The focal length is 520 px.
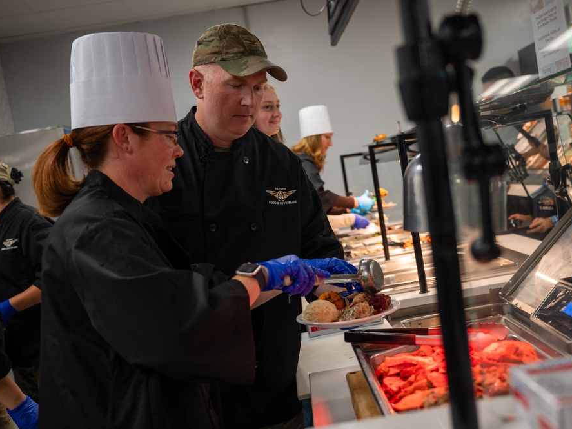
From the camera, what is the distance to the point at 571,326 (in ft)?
4.32

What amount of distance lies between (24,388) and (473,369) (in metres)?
3.03

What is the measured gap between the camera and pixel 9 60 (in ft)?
19.8

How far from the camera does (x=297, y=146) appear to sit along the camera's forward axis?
457cm

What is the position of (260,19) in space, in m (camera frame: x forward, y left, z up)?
(6.12, 0.30, 2.29)

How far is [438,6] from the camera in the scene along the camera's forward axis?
81 cm

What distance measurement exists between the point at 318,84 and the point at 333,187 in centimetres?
125

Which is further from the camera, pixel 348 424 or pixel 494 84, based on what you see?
pixel 494 84

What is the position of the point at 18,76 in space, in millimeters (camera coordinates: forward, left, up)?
(6070, 3145, 1622)

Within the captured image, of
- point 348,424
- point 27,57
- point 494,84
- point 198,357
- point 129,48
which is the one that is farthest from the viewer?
point 27,57

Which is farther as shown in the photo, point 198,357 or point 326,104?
point 326,104

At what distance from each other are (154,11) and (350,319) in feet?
16.8

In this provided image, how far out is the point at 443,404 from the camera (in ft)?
3.60

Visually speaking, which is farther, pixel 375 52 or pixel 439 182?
pixel 375 52

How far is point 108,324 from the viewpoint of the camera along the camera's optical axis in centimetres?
109

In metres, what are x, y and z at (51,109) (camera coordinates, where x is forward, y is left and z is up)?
(6.12, 2.78, 1.24)

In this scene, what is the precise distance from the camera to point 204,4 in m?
5.71

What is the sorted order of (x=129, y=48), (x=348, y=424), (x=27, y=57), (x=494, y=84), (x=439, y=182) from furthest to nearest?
(x=27, y=57) → (x=494, y=84) → (x=129, y=48) → (x=348, y=424) → (x=439, y=182)

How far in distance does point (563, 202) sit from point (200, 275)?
1.30 metres

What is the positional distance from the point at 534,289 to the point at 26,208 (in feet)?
9.61

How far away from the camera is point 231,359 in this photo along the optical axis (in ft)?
3.87

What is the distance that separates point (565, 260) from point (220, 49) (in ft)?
4.22

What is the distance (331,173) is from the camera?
6.37 meters
